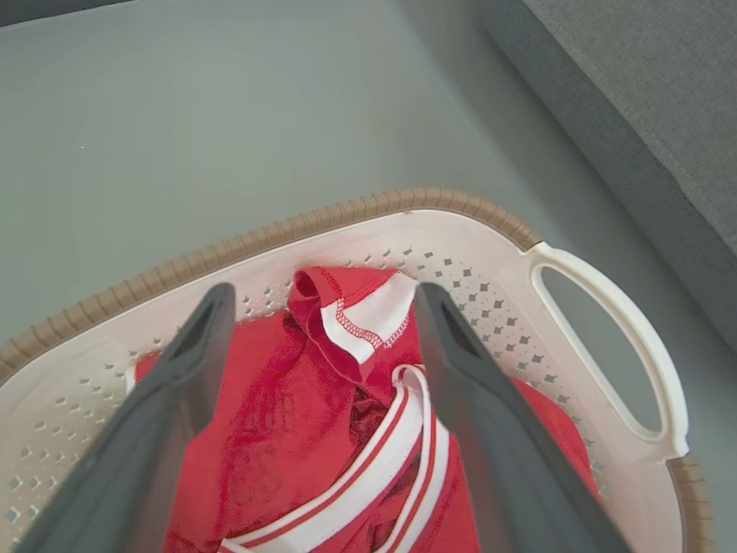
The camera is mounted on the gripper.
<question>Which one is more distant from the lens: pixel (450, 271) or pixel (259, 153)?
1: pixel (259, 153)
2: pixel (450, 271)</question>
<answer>1</answer>
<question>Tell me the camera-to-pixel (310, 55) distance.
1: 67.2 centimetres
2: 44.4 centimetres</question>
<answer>2</answer>
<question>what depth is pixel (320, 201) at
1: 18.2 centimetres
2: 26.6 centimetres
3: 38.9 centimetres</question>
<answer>3</answer>
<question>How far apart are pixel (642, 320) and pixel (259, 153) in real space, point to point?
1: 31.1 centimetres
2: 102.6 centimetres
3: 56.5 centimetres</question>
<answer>1</answer>
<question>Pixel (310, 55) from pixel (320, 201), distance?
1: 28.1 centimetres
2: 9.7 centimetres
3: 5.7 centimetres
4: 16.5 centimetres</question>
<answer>4</answer>
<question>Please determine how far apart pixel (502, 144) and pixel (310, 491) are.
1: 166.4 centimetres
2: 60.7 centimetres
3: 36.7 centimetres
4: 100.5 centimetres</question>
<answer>3</answer>
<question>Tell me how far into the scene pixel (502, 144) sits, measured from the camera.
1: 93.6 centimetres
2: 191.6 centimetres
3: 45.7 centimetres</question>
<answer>3</answer>
